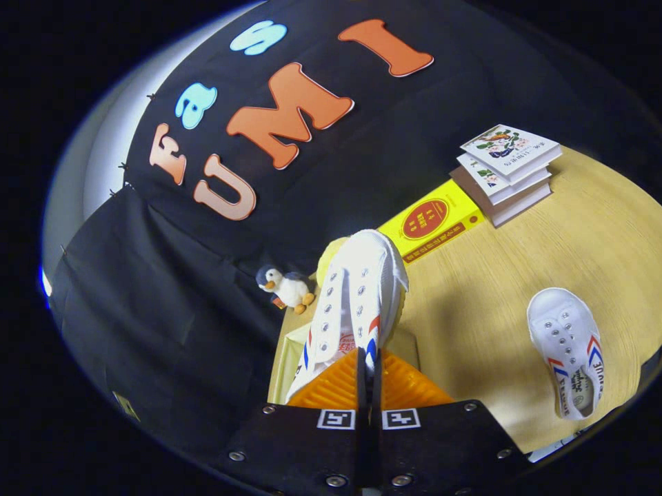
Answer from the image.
closer to camera (the small plush penguin at (285,285) vs the yellow book at (434,220)): The yellow book.
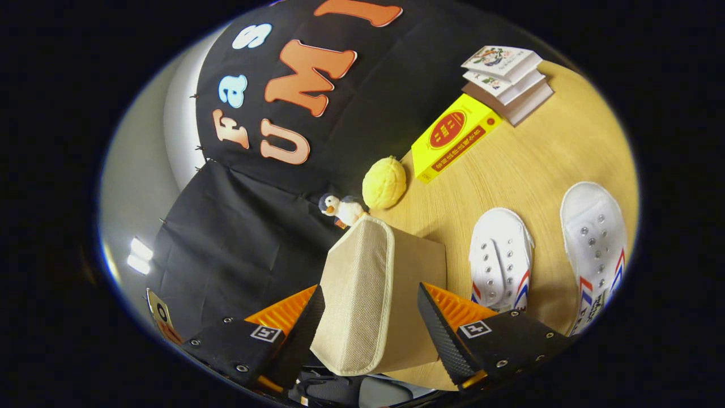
closer to camera (the black cloth at (238,249) vs pixel (329,213)): Pixel (329,213).
